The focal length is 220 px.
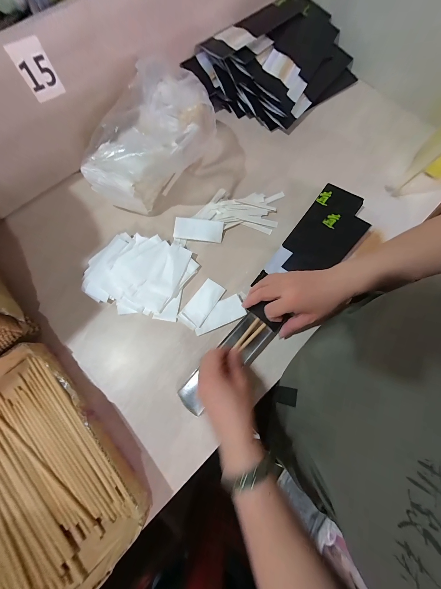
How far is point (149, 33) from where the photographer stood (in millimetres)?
429

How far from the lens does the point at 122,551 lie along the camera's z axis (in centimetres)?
27.1

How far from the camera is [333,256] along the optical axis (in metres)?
0.397

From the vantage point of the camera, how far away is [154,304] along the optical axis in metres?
0.397

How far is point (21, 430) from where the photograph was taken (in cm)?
33.8

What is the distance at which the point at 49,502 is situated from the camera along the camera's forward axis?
0.309 meters

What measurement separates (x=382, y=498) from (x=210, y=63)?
73.7cm

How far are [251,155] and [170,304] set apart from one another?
1.279 feet

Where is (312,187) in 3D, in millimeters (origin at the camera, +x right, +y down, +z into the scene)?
(208, -239, 485)

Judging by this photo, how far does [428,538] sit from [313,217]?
422mm

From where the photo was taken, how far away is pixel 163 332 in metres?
0.404

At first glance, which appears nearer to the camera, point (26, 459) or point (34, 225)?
point (26, 459)

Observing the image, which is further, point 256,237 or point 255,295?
point 256,237

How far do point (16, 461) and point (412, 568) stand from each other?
47.1 cm

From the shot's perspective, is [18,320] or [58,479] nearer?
[58,479]

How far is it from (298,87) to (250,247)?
39.8cm

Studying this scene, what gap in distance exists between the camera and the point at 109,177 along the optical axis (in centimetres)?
37.5

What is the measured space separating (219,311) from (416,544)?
1.040 feet

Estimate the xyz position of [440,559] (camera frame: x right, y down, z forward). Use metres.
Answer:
(0.121, 0.145, 0.118)

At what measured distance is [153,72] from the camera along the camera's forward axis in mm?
376

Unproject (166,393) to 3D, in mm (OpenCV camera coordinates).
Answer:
(-92, 168, 367)
